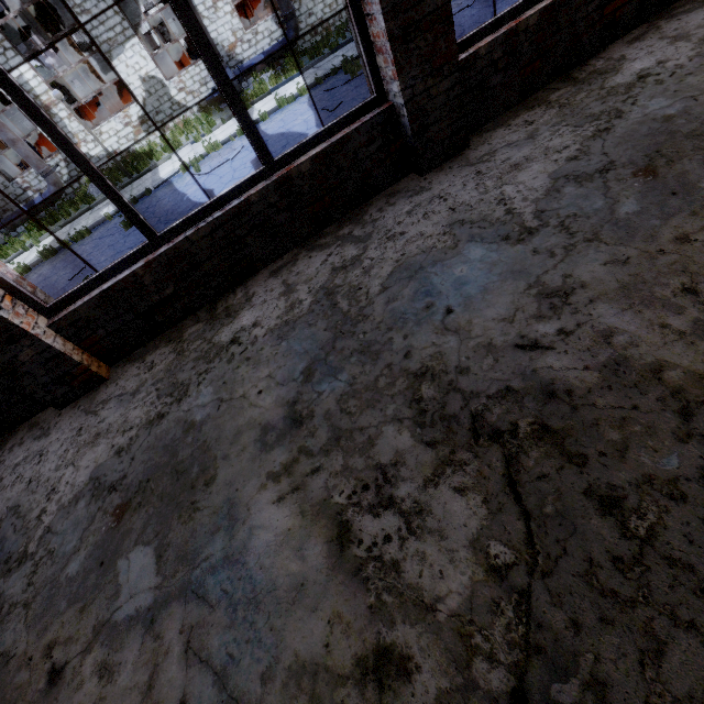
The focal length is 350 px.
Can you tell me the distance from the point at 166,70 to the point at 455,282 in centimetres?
2416

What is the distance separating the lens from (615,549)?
1404 millimetres

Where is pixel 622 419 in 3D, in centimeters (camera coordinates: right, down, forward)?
(128, 32, 167)

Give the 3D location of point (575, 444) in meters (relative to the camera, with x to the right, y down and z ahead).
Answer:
(1.07, 0.44, 1.68)

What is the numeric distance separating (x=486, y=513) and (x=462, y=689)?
647mm

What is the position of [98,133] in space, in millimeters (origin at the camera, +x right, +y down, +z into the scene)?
(-12302, -10594, 17078)

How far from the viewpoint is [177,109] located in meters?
17.7

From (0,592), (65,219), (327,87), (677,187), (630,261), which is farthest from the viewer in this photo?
(65,219)

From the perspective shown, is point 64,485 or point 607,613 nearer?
point 607,613

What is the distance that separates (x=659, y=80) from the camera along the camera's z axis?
312 cm

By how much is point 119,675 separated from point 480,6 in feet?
53.0

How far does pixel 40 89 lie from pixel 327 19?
45.2 feet

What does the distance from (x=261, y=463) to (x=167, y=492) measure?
0.76 metres

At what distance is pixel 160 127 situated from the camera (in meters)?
17.8

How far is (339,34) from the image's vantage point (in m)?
16.5

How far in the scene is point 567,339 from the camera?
6.59ft

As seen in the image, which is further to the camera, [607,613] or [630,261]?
[630,261]

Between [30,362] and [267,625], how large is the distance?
3.24m

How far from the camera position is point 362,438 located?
84.0 inches

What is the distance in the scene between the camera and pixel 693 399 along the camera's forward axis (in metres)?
1.60

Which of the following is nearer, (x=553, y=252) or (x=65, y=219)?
(x=553, y=252)

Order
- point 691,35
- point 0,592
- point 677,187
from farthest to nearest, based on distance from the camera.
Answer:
point 691,35, point 0,592, point 677,187

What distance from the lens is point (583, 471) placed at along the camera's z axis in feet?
5.26
